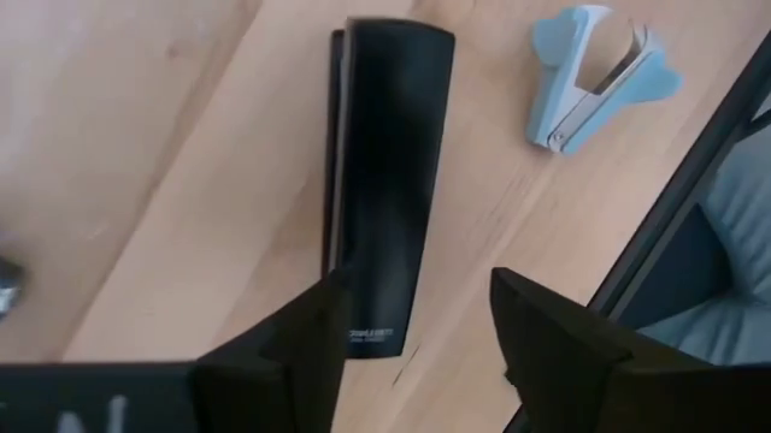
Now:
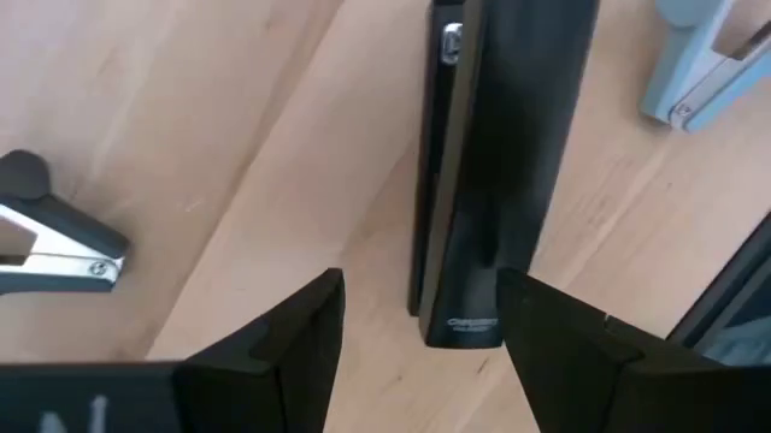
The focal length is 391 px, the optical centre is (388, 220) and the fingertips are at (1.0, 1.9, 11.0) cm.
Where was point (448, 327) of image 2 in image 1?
[349, 342]
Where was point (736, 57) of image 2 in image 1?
[596, 91]
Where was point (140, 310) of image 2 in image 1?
[36, 339]
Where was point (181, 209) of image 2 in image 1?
[83, 237]
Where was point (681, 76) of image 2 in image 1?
[553, 108]
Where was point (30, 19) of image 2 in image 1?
out of view
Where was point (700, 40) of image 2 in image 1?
[564, 77]
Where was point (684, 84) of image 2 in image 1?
[557, 115]
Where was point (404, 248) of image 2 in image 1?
[315, 266]
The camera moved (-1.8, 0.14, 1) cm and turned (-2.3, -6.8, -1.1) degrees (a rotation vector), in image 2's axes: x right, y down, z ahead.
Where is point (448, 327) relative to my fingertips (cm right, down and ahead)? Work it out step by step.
In image 1: (349, 342)
Lens distortion: small
Corrected for the turn = (349, 342) rotated by (2.3, 6.8, 1.1) degrees = (394, 324)
Parallax in x = 394 − 448 = -54 px
Pixels from centre = 394 − 388 = 6 px
Depth = (focal length × move right − pixels from centre × move ahead) ÷ parallax = (391 × (-1.8) − 6 × 1) ÷ (-54) = (-703.8 − 6) ÷ (-54) = -709.8 ÷ (-54) = 13.1 cm
Right of the camera = (x − centre x) × depth ÷ focal length = (448 − 388) × 13.1 ÷ 391 = 2.0 cm
Down from the camera = (y − centre y) × depth ÷ focal length = (327 − 220) × 13.1 ÷ 391 = 3.6 cm
Offset = (right, down, depth) − fingertips = (2.0, 3.6, 13.1) − (1.0, 1.9, 11.0) = (1.0, 1.7, 2.1) cm
Between the fingers? no
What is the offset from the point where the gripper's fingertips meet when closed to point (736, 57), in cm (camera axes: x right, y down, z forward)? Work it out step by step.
In image 1: (596, 91)
Lens distortion: small
Corrected for the turn = (596, 91) rotated by (2.3, 6.8, 1.1) degrees = (667, 68)
Parallax in x = 667 − 736 = -69 px
Pixels from centre = 667 − 388 = 279 px
Depth = (focal length × move right − pixels from centre × move ahead) ÷ parallax = (391 × (-1.8) − 279 × 1) ÷ (-69) = (-703.8 − 279) ÷ (-69) = -982.8 ÷ (-69) = 14.2 cm
Right of the camera ≈ 12.8 cm
Down from the camera ≈ -6.0 cm
Offset = (right, down, depth) − fingertips = (12.8, -6.0, 14.2) − (1.0, 1.9, 11.0) = (11.8, -7.9, 3.2) cm
Between the fingers? no
